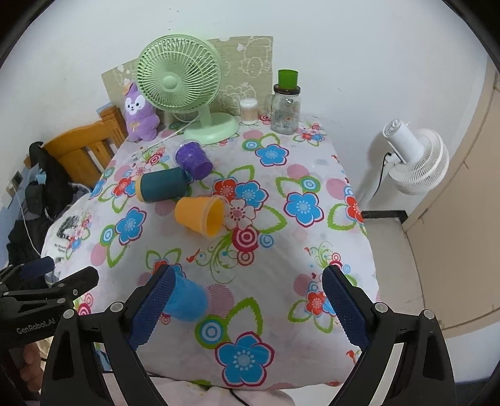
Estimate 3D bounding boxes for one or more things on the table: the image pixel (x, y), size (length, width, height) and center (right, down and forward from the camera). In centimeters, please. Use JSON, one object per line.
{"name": "orange cup", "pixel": [204, 215], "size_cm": [7.9, 7.1, 6.8], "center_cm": [-8.9, 1.9, 33.3]}

